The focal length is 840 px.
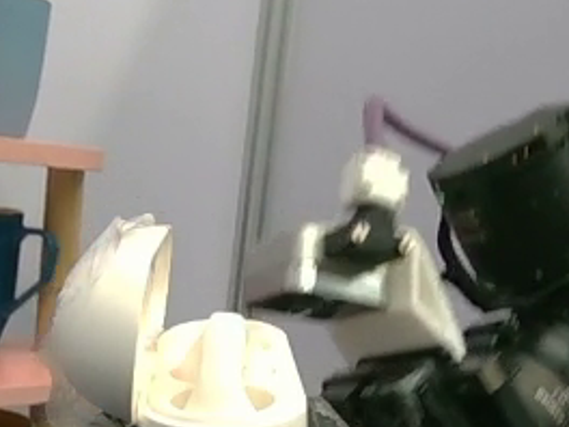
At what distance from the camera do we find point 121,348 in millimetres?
114

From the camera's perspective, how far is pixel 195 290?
3.471 feet

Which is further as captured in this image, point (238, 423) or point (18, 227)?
point (18, 227)

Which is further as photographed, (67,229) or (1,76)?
(67,229)

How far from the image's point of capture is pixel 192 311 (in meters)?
1.06

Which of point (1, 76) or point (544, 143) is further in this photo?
point (1, 76)

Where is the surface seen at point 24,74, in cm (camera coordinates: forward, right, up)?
(62.8, -19.4, 10.3)

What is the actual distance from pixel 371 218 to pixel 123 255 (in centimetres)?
16.2

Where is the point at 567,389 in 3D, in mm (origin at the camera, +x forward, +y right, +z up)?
(301, 101, -63)

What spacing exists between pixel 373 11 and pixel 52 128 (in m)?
0.39

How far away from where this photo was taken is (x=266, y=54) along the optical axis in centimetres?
108.7

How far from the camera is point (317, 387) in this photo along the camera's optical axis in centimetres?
103.3

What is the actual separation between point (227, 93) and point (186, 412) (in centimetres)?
96.6

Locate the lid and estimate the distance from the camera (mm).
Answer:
(110, 311), 117 mm

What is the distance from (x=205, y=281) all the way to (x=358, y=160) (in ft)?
2.63

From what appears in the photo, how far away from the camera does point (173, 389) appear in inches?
4.53

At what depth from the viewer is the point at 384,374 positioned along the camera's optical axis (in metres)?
0.29

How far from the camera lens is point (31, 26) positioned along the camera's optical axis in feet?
2.04
